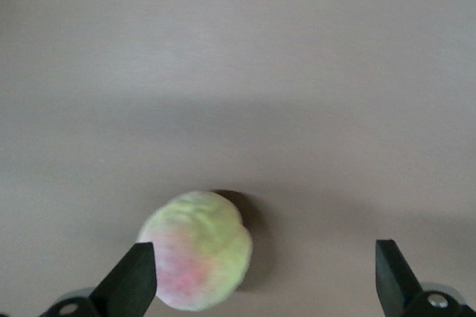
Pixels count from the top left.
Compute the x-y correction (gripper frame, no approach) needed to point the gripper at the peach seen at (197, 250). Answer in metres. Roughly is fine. left: 0.05 m, then down: 0.04 m
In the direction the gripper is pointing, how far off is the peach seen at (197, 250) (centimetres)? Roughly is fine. ~7 cm
